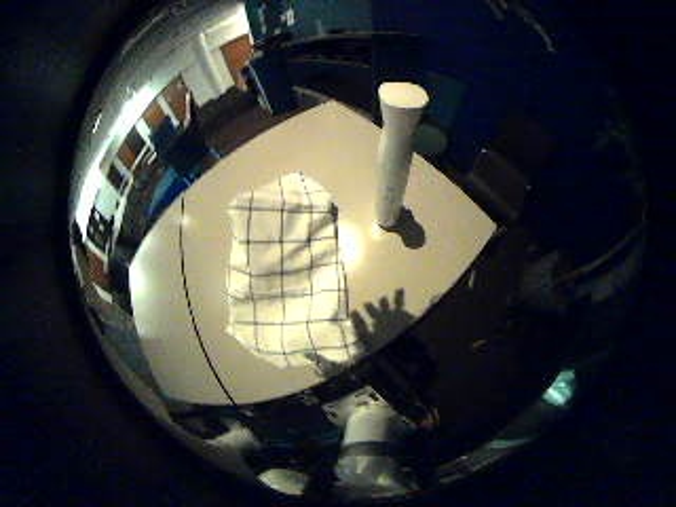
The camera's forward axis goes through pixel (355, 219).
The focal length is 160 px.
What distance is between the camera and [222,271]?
31.7 cm

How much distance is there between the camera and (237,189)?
0.45 metres

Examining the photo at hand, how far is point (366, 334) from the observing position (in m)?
0.25

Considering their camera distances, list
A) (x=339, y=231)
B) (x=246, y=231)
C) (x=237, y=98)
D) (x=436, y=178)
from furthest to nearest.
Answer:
1. (x=237, y=98)
2. (x=436, y=178)
3. (x=339, y=231)
4. (x=246, y=231)

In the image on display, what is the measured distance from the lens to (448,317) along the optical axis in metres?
0.95

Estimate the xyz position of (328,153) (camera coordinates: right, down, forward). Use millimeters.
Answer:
(-89, -188, 478)

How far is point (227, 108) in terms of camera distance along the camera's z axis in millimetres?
3031

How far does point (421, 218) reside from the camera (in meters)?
0.35

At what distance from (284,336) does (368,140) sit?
55.6cm

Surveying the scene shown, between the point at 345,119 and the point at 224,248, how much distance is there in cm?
60.2

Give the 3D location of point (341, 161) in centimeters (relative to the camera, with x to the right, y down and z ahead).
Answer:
(-4.6, -15.2, 45.5)

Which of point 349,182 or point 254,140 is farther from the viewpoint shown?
point 254,140

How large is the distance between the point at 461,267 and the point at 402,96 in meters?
0.33

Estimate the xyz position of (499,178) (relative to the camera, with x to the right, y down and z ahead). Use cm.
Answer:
(89.1, -21.5, 76.0)

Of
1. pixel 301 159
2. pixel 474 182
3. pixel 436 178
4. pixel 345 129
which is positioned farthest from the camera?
pixel 474 182

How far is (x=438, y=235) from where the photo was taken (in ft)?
1.08

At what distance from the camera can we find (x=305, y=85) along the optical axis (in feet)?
5.32

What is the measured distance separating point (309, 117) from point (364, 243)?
592 mm

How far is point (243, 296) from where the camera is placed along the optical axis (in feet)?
0.73

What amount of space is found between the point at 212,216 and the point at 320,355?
0.51 m

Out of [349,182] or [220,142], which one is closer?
[349,182]

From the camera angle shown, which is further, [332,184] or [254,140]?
[254,140]

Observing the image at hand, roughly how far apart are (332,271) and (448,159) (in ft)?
5.07
